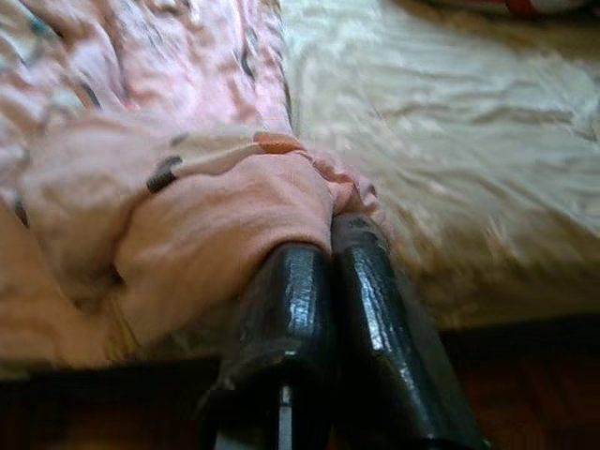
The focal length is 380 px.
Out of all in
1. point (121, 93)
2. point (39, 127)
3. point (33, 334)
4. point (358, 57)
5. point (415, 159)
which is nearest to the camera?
point (33, 334)

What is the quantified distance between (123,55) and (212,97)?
12.9 centimetres

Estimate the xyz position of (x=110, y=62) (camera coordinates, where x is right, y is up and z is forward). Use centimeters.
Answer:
(-24.3, 20.8, 49.1)

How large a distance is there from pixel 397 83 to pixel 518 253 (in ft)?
1.33

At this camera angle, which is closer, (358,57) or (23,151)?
(23,151)

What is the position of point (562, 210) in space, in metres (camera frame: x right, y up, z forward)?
(0.401, 0.016, 0.560)

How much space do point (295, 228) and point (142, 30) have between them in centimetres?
58.7

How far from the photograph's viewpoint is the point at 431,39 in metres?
0.85

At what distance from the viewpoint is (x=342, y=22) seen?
876mm

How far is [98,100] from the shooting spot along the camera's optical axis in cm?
46.2

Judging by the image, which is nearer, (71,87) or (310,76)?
(71,87)

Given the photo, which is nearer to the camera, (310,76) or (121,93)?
(121,93)

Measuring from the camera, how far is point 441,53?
820 millimetres

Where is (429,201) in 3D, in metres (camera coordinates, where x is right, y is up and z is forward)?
(0.192, 0.028, 0.539)

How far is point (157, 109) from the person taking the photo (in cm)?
49.6

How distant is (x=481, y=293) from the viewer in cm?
55.6

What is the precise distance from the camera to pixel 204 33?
2.168 feet

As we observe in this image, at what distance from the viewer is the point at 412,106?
70.3 cm

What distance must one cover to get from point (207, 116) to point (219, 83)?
7.7cm

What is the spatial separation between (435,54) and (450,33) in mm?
102

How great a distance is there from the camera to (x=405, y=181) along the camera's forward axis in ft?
1.82

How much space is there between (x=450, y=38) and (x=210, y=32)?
0.55 meters

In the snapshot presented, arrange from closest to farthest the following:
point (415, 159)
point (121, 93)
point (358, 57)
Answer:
point (121, 93), point (415, 159), point (358, 57)
